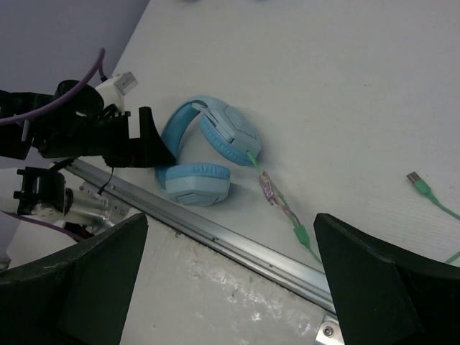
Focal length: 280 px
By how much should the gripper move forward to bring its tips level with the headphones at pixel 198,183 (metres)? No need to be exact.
Still 0.16 metres.
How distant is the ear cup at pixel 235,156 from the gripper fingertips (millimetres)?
Something like 259 millimetres.
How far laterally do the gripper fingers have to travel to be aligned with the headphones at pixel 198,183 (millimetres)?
Something like 44 millimetres to the left.
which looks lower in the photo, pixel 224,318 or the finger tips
In the photo, pixel 224,318 appears lower than the finger tips.
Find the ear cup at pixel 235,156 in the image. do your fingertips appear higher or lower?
The fingertips are lower in the image.
